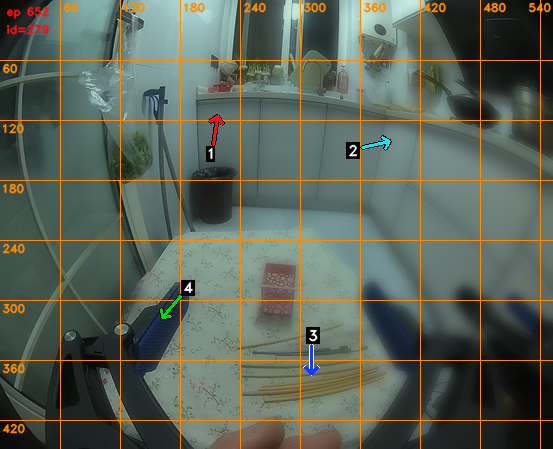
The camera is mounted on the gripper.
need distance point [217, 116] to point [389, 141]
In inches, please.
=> 42.4
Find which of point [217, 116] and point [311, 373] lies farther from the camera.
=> point [217, 116]
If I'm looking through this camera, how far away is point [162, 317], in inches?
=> 3.2
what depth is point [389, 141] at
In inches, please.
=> 44.0
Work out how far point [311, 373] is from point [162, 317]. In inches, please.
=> 14.5
